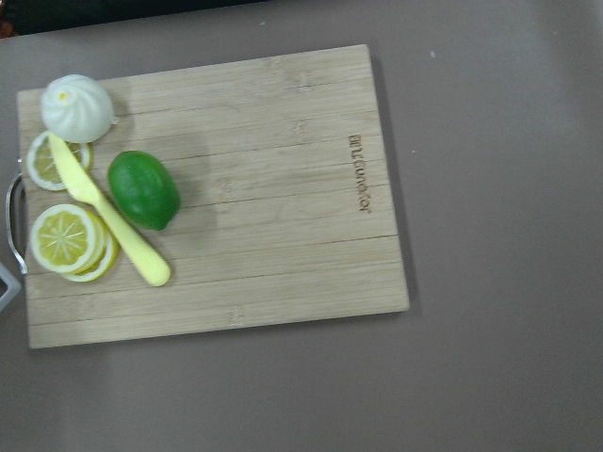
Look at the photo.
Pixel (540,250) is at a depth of 0.375 m.
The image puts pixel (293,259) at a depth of 0.373 m.
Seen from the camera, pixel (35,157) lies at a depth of 0.396 m.
